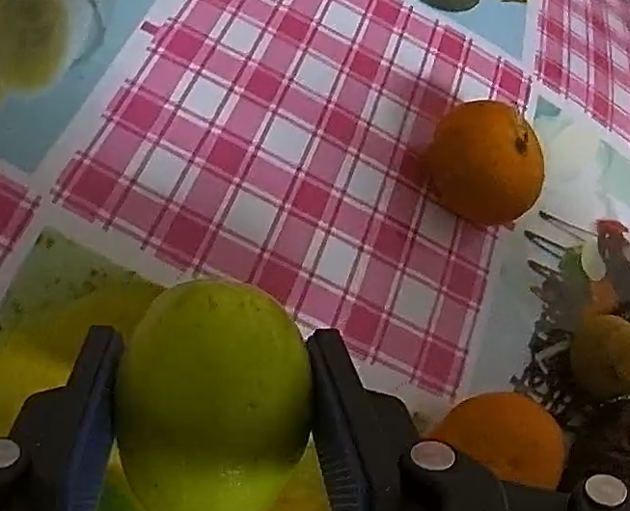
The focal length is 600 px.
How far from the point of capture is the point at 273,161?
16.0 centimetres

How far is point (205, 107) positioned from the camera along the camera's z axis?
15.8 cm

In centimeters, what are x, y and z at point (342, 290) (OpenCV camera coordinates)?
(0.7, 0.9, 15.7)

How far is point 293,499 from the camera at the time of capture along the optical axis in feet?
0.448

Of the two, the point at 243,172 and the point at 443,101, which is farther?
the point at 443,101

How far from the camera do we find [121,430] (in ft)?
0.324

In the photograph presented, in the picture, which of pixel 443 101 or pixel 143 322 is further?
pixel 443 101

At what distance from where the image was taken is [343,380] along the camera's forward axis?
0.319 feet

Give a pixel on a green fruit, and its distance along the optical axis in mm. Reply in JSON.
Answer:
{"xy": [214, 409], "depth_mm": 94}

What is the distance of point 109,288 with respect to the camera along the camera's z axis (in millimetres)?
134

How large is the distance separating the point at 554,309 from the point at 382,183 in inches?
2.83

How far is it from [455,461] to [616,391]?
0.112 m

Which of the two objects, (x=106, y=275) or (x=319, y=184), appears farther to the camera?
(x=319, y=184)

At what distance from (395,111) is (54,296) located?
4.52 inches

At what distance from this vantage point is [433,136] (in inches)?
7.24

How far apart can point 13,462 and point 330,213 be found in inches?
4.35

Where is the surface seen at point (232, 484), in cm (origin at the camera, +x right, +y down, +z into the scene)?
(-1.3, 4.0, 9.6)

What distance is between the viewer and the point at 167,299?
10.1cm
